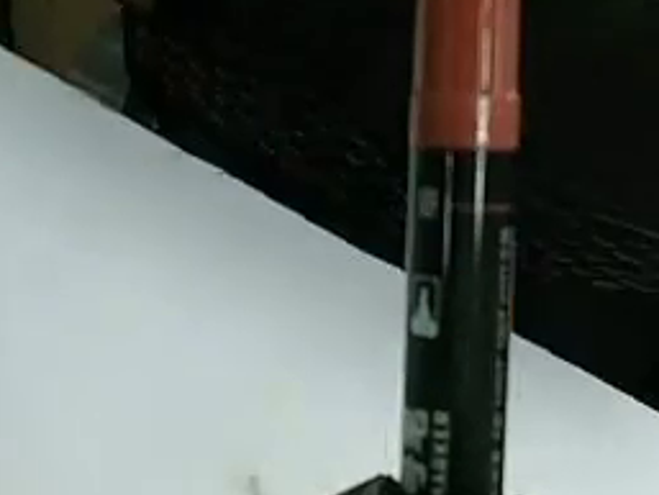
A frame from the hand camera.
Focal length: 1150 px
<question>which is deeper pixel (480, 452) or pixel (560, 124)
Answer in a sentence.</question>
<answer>Pixel (560, 124) is farther.</answer>
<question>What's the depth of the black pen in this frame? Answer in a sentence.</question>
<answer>It's 13.6cm away.</answer>
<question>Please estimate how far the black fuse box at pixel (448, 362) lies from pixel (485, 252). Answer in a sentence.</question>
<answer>I can't see the black fuse box here.</answer>
